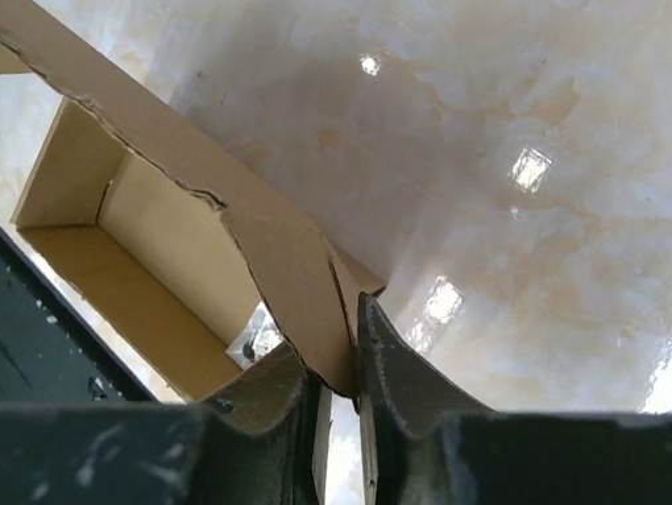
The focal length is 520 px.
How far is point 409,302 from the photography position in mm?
253

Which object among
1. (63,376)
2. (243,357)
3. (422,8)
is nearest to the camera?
(422,8)

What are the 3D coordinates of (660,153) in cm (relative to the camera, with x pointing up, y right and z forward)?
(3.9, 12.8, 19.4)

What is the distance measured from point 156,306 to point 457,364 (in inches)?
6.82

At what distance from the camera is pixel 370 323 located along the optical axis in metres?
0.119

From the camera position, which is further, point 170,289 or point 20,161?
point 20,161

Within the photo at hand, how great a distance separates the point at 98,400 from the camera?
1.231ft

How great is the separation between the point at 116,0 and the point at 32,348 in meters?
0.264

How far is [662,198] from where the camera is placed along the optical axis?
0.196 meters

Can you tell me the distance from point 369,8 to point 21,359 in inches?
14.54

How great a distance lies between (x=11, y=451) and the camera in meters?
0.033

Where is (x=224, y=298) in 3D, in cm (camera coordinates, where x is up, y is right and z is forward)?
(-2.6, -6.3, 30.0)

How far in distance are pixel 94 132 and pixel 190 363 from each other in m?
0.141

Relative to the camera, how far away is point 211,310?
1.000 feet

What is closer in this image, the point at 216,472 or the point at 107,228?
the point at 216,472

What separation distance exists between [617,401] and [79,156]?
0.303 m

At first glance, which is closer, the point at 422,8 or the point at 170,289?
the point at 422,8

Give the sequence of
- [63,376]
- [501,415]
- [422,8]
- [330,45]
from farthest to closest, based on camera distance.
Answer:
[63,376] → [330,45] → [422,8] → [501,415]

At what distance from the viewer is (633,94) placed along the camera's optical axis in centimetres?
19.7

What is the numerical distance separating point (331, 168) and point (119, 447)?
0.792 ft

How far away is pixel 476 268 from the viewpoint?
0.772 ft

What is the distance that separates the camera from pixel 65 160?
0.295 metres

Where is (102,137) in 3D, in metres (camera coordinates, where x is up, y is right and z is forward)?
(0.067, -0.135, 0.302)
